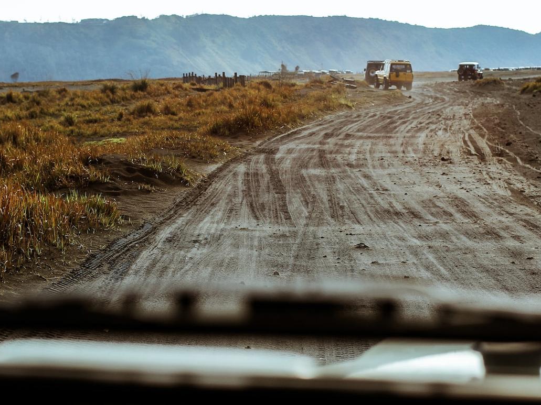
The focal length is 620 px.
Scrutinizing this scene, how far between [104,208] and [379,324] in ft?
15.1

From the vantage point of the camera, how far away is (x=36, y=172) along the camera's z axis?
9.97 m

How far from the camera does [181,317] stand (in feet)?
15.4

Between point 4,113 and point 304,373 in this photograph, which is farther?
point 4,113

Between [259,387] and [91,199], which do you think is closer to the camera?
[259,387]

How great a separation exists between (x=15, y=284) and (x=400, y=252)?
378 centimetres

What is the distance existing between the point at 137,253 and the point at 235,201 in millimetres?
2977

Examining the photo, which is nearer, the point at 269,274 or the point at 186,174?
the point at 269,274

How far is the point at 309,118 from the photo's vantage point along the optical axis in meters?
24.0

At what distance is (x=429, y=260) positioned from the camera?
6255 millimetres

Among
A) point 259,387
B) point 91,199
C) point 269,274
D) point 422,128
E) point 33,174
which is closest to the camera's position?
point 259,387

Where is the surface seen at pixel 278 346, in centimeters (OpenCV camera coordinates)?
(5, 97, 418)

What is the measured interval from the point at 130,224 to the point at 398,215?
11.5ft

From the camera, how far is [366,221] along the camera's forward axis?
797 centimetres

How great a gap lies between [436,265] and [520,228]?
6.46ft

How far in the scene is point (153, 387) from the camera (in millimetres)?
3335

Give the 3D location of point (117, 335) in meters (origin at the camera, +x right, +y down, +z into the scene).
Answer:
(-1.08, 0.94, 4.33)

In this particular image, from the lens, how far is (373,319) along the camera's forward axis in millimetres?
4657

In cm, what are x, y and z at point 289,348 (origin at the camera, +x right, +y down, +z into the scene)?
(13, 98, 416)

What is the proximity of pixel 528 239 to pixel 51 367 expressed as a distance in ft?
17.5

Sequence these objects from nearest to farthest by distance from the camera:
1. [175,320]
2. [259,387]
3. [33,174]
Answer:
1. [259,387]
2. [175,320]
3. [33,174]

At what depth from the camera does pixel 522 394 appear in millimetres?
3259

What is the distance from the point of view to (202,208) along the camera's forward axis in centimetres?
891
